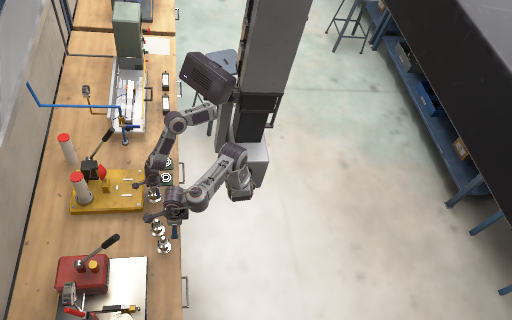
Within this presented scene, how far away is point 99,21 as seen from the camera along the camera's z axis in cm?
267.7

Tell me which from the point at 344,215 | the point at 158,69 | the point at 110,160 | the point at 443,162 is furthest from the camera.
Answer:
the point at 443,162

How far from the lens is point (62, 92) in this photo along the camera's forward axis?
88.49 inches

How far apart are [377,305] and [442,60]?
2721 millimetres

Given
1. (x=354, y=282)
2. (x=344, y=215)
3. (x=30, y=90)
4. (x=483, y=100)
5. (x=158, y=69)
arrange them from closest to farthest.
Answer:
(x=483, y=100)
(x=30, y=90)
(x=158, y=69)
(x=354, y=282)
(x=344, y=215)

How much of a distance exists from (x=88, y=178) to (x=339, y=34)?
330.7cm

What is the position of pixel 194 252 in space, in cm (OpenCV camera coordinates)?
(-44.3, 66.6, 270.6)

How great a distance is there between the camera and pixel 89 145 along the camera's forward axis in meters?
2.066

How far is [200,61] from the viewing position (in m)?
1.216

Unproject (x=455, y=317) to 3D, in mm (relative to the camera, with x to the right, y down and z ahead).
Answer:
(1465, 1157, 2761)

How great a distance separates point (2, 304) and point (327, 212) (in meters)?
2.262

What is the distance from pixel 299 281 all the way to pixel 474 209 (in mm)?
1832

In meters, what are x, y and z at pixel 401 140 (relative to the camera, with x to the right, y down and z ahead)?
(1.444, -0.194, 3.730)

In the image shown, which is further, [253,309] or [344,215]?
[344,215]

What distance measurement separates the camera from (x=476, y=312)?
281.2cm

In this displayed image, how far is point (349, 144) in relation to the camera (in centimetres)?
357.8

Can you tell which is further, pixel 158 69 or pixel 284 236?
pixel 284 236

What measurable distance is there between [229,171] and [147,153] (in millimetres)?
1024

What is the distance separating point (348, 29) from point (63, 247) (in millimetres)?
4150

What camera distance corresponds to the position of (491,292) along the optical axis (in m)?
2.930

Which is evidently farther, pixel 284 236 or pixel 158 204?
pixel 284 236

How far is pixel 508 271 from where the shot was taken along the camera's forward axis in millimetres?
3066

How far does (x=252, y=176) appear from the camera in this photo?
61.74 inches
